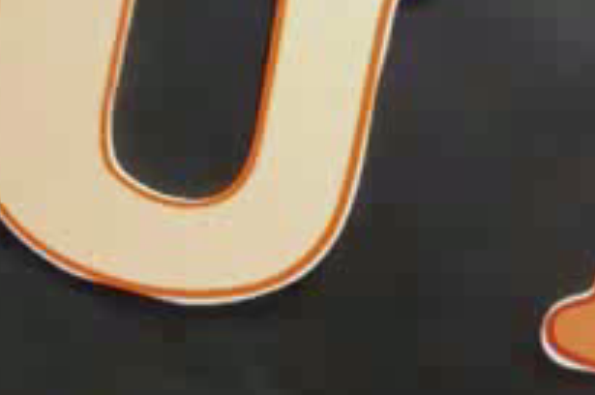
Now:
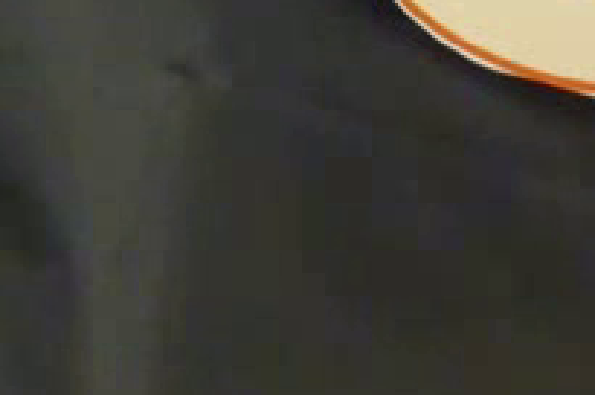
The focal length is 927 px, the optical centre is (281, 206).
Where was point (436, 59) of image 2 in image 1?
[36, 266]
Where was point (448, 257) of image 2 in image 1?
out of view
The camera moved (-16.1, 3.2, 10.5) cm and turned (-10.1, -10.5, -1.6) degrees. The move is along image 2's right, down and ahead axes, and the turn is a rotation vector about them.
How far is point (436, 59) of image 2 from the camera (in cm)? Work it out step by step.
In image 1: (36, 266)
Lens distortion: too large to triangulate
Depth by eye ≈ 58.3 cm
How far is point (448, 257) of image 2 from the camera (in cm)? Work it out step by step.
In image 1: out of view, so can't triangulate
Depth by eye ≈ 61.5 cm
